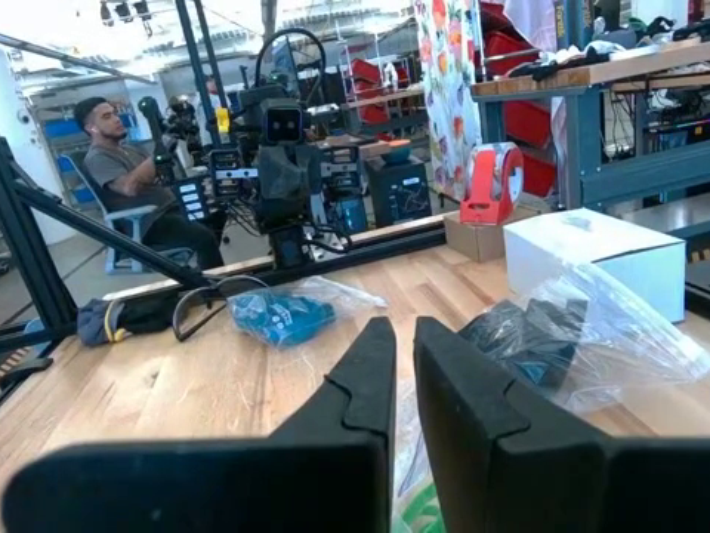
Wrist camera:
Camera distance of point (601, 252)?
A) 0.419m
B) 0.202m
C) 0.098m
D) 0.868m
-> A) 0.419m
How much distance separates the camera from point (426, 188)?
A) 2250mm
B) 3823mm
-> A) 2250mm
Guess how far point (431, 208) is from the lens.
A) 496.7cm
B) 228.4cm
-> B) 228.4cm
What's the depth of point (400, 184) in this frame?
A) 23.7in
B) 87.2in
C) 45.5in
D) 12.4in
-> B) 87.2in
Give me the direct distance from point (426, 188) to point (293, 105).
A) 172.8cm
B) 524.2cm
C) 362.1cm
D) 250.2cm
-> A) 172.8cm
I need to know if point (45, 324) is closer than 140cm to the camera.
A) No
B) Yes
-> B) Yes
